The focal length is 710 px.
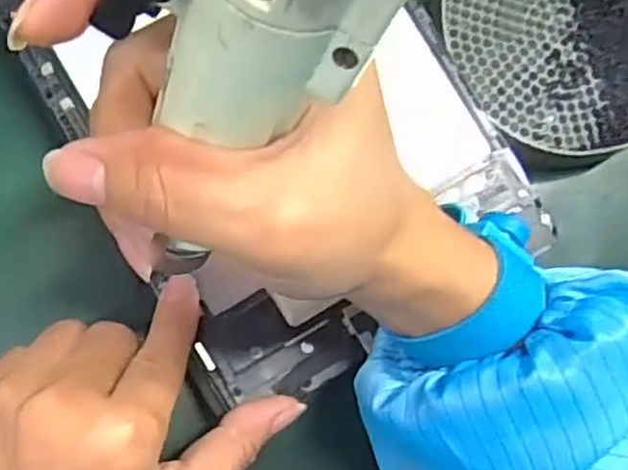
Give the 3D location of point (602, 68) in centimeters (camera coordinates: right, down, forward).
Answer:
(11.9, -6.8, 35.0)

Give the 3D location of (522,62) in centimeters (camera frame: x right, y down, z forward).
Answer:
(8.5, -7.1, 34.4)

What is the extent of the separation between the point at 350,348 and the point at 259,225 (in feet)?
0.442

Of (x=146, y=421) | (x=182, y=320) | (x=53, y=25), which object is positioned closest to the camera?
(x=53, y=25)

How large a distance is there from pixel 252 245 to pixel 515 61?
0.220 meters

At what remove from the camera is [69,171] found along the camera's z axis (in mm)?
165

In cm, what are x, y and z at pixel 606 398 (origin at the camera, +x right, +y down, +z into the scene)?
(7.6, 4.5, 20.4)

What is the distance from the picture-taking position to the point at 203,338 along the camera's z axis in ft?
0.883

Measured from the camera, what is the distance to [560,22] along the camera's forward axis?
0.350m

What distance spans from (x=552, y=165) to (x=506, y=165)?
0.039m

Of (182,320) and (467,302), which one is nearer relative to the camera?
(467,302)

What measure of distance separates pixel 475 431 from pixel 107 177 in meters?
0.127

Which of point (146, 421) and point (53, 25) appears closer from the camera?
point (53, 25)

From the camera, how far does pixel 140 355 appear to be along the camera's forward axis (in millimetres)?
239

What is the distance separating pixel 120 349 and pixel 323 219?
109mm

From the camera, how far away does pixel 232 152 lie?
160 mm

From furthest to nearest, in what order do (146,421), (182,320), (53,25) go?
(182,320) > (146,421) > (53,25)

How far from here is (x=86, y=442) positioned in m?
0.198

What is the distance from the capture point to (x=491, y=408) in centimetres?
20.8

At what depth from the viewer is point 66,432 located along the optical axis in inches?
7.79

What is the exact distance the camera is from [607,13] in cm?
35.3

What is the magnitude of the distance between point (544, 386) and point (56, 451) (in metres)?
0.139
